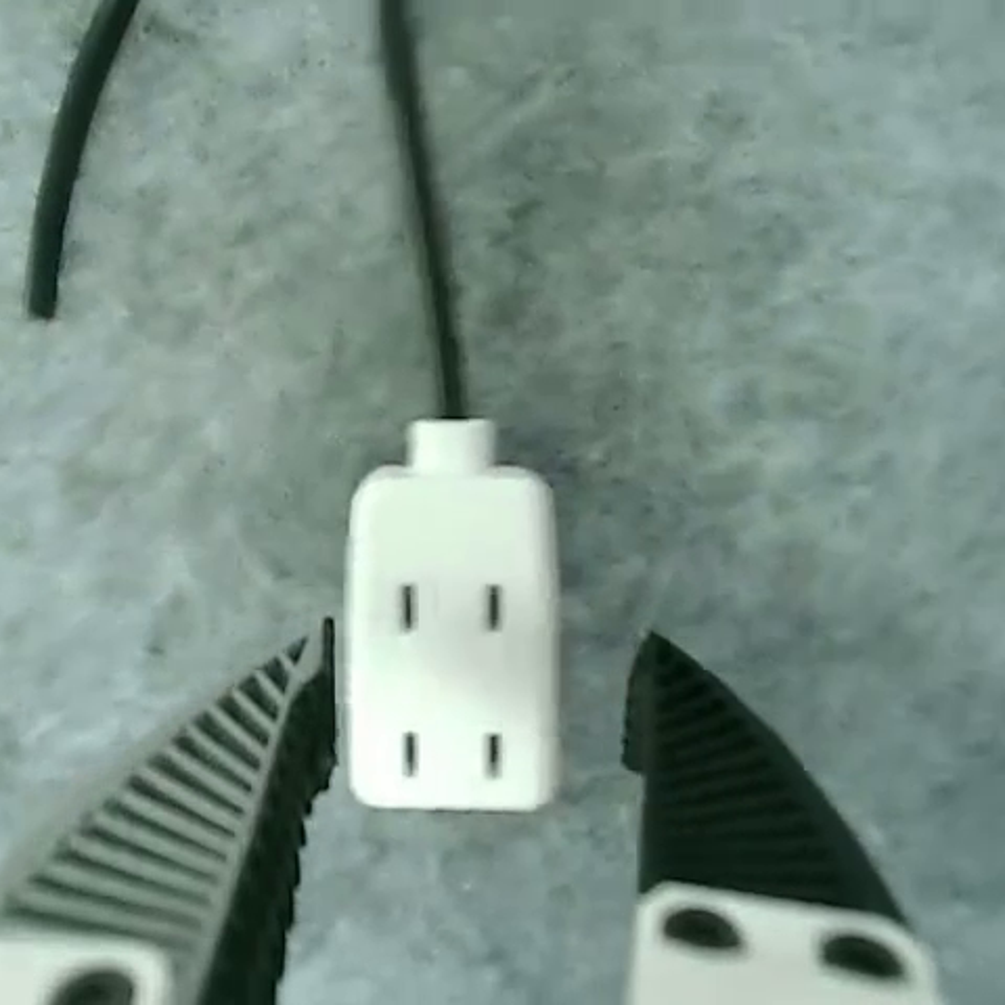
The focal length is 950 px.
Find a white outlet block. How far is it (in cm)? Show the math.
Pixel: (453, 639)
Endpoints: (448, 808), (453, 419)
Size in pixels = sqrt((453 - 448)^2 + (808 - 419)^2) = 389 px
Actual size: about 5.1 cm
Distance = focal length * actual size / size in pixels = 950 * 5.1 / 389 = 12.5 cm
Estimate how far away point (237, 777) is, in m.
0.093
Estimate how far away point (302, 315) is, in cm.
13.8
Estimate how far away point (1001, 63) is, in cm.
12.7
